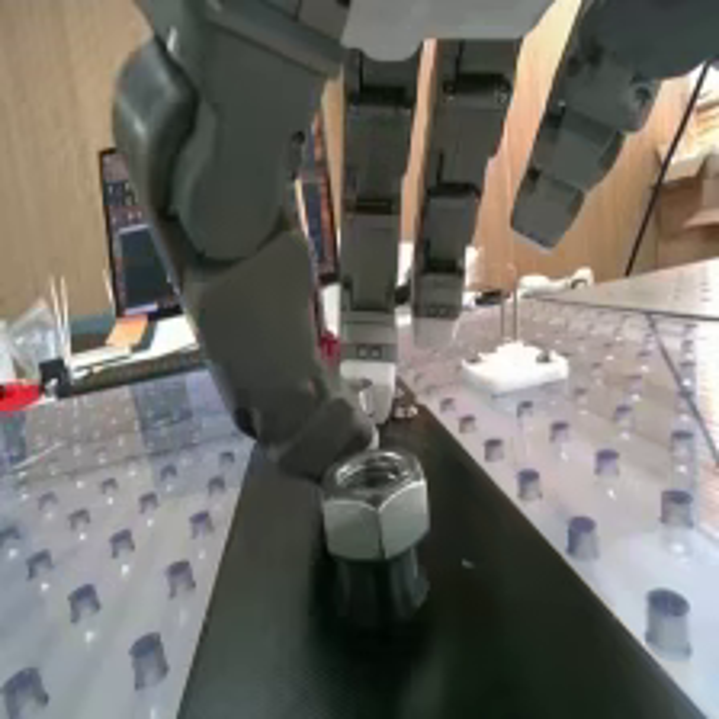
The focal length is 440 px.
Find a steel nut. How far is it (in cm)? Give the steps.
Pixel: (377, 508)
Endpoints: (370, 451), (379, 559)
Apparent size = sqrt((379 - 370)**2 + (559 - 451)**2) = 108 px
Actual size ~ 1.9 cm
Distance = focal length * actual size / apparent size = 440 * 1.9 / 108 = 7.7 cm
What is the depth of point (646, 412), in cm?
15.2
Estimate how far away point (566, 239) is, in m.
2.790
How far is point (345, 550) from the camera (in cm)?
7.6
